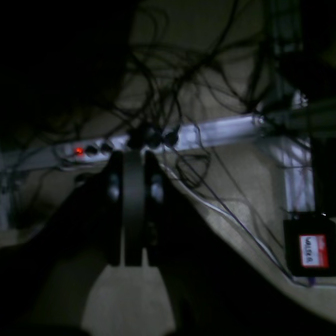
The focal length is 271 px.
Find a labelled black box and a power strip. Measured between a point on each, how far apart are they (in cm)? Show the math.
Labelled black box: at (312, 248), depth ≈ 61.4 cm
Power strip: at (85, 152), depth ≈ 68.5 cm
Gap in the image plane ≈ 57.4 cm
Depth gap = 68.5 − 61.4 = 7.1 cm
Straight-line distance = √(gap in the image plane² + depth gap²) = √(57.4² + 7.1²) = 57.8 cm
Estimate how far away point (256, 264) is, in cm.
71.7
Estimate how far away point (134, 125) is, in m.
0.718
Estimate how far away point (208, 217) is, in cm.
73.6
